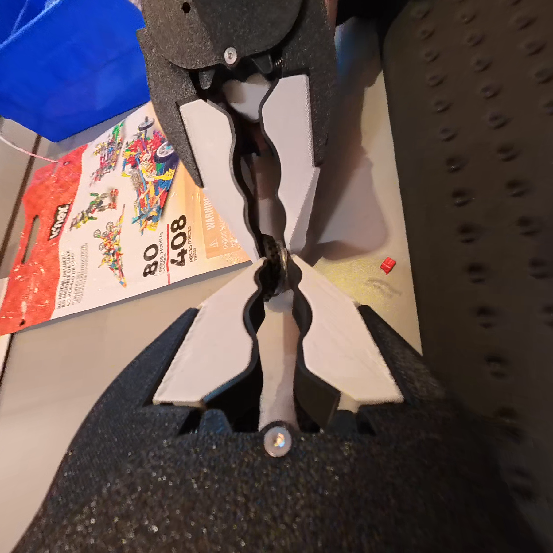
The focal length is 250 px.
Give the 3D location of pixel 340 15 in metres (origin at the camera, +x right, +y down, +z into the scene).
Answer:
(0.054, -0.215, 0.209)

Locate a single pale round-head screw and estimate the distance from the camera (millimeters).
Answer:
(278,442), 54 millimeters

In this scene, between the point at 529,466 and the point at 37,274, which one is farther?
the point at 37,274

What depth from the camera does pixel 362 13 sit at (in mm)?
215

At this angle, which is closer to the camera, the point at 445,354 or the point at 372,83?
the point at 445,354

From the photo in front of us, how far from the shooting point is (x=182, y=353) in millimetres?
75

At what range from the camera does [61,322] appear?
10.69 inches

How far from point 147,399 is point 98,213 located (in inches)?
11.93

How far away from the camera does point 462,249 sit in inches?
4.97

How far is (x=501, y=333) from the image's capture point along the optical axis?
0.360 ft

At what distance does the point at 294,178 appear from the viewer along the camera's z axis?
137 millimetres

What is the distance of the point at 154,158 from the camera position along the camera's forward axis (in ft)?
0.916

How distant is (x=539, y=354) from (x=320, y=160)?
134mm

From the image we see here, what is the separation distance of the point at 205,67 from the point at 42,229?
343 mm

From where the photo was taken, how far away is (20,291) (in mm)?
311

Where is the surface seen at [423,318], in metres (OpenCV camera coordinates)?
(0.082, 0.024, 0.134)

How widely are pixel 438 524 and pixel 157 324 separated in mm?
222

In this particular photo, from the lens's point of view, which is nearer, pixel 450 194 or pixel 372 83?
pixel 450 194
